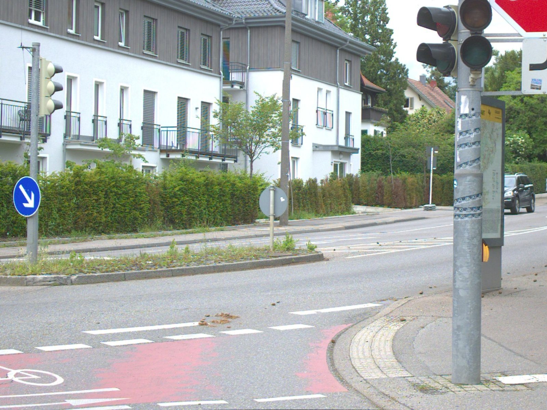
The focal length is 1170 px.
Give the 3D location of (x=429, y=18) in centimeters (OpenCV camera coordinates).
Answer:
(121, -144, 908)

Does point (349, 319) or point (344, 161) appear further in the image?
point (344, 161)

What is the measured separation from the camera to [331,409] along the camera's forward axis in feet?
26.9

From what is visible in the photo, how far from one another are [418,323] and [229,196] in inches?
1015

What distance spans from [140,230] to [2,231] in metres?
5.18

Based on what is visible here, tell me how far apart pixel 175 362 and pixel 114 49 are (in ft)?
118

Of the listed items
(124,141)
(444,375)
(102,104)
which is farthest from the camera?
(102,104)

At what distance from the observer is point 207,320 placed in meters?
13.0

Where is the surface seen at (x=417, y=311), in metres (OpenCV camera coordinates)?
(1.69, 1.24, 13.69)

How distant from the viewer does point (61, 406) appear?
317 inches

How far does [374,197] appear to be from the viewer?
188ft

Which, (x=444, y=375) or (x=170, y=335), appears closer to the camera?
(x=444, y=375)

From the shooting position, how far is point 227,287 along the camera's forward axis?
16946mm

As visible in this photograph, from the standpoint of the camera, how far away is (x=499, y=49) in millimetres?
8688

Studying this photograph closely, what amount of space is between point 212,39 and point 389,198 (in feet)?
38.3

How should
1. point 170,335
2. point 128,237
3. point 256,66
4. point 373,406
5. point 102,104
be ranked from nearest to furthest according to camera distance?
point 373,406 < point 170,335 < point 128,237 < point 102,104 < point 256,66

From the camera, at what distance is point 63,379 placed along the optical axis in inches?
362

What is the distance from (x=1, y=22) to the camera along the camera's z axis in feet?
127

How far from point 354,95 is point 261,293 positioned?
51.6 meters

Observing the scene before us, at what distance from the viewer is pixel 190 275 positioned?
1858 centimetres

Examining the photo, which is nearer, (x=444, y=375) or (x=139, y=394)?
(x=139, y=394)

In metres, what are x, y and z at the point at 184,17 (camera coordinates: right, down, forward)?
(-3.80, -7.95, 49.92)

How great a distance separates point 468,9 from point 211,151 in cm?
4131
